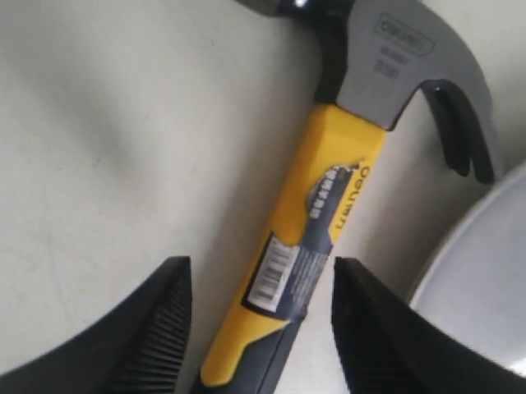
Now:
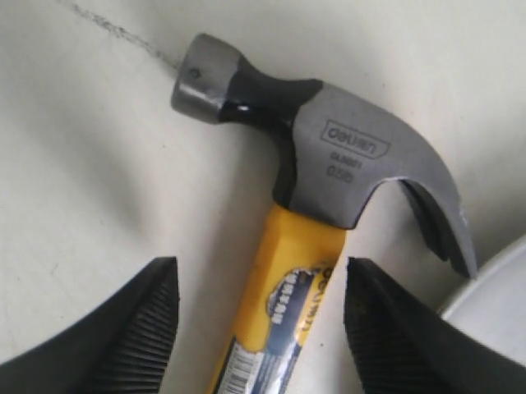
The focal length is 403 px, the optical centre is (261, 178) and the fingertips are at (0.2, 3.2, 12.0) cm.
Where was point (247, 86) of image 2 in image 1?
out of view
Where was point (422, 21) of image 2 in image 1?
out of view
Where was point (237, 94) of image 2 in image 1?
out of view
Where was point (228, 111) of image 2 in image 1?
[285, 4]
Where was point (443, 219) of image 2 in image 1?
[475, 123]
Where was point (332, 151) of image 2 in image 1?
[383, 45]
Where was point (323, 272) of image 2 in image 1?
[361, 170]
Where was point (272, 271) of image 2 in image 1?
[314, 167]
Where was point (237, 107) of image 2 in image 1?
[293, 1]
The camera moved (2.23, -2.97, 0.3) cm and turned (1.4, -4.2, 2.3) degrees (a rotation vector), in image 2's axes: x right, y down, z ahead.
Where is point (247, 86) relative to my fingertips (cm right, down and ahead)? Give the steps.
Match in image 1: out of view, so can't triangulate
Depth by eye: about 10.9 cm
Right of the camera = (x - centre x) * depth / focal length = (247 - 261) * 10.9 / 403 = -0.4 cm
Down from the camera = (y - centre y) * depth / focal length = (86 - 178) * 10.9 / 403 = -2.5 cm
From the fingertips = (right, down, depth) - fingertips = (-0.4, -2.5, 10.9) - (0.2, 3.2, 12.0) = (-0.6, -5.7, -1.1) cm
If I closed now, would that point be between the fingertips? no
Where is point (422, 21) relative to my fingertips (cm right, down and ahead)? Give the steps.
Match in image 1: out of view, so can't triangulate
Depth by eye: about 13.0 cm
Right of the camera = (x - centre x) * depth / focal length = (422 - 261) * 13.0 / 403 = 5.2 cm
Down from the camera = (y - centre y) * depth / focal length = (21 - 178) * 13.0 / 403 = -5.1 cm
From the fingertips = (right, down, depth) - fingertips = (5.2, -5.1, 13.0) - (0.2, 3.2, 12.0) = (5.0, -8.3, 1.0) cm
If I closed now, would that point be between the fingertips? no
